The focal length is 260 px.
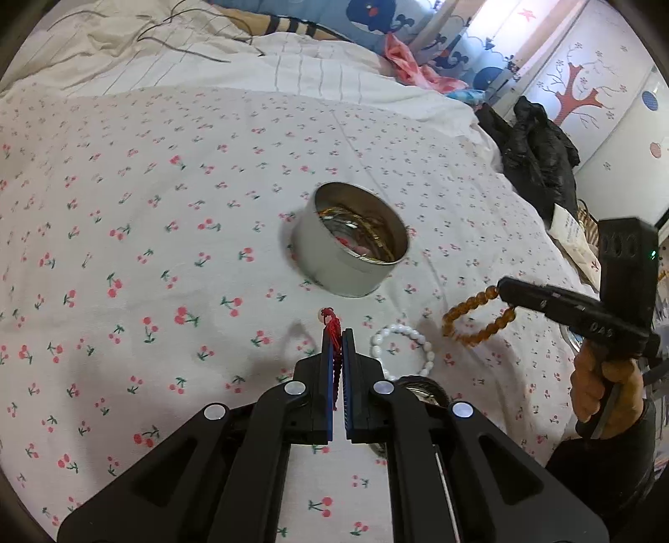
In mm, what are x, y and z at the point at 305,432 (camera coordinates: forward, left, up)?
(65, 8, -47)

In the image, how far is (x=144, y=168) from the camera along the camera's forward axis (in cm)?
18.3

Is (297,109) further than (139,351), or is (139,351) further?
(297,109)

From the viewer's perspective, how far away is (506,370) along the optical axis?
0.763ft

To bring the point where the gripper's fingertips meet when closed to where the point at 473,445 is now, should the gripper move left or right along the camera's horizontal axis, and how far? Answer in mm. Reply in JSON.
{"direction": "right", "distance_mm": 36}

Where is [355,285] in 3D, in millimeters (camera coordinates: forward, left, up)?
(208, -19, -10)

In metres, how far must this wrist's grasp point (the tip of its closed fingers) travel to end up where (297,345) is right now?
0.054

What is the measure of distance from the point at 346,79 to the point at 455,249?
1.685 ft

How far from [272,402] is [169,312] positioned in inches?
4.81

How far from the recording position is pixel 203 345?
15.1cm

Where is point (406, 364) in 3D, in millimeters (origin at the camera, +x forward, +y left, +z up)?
(209, -65, -81)

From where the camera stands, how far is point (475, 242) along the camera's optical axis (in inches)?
13.77

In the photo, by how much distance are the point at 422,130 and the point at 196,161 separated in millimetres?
529

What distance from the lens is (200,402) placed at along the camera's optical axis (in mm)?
132

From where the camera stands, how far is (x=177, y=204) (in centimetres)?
18.8

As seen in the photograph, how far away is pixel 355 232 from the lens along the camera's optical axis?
0.263 metres

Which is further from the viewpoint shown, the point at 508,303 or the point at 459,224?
the point at 459,224

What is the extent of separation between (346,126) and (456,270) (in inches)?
11.44

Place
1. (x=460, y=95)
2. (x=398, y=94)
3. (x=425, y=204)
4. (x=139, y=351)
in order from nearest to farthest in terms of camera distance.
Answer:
1. (x=139, y=351)
2. (x=425, y=204)
3. (x=398, y=94)
4. (x=460, y=95)

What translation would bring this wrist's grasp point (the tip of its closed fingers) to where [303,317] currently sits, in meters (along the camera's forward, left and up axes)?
(0.059, 0.021, 0.002)

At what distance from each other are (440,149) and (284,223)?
459 millimetres

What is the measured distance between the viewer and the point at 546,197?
2.051 feet

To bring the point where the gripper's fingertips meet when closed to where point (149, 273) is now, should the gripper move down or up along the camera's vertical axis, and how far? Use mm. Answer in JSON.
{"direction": "up", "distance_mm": 34}

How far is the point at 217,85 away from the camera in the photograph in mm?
342

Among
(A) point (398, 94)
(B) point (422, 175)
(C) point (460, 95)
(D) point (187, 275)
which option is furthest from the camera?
(C) point (460, 95)

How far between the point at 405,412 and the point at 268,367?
116 millimetres
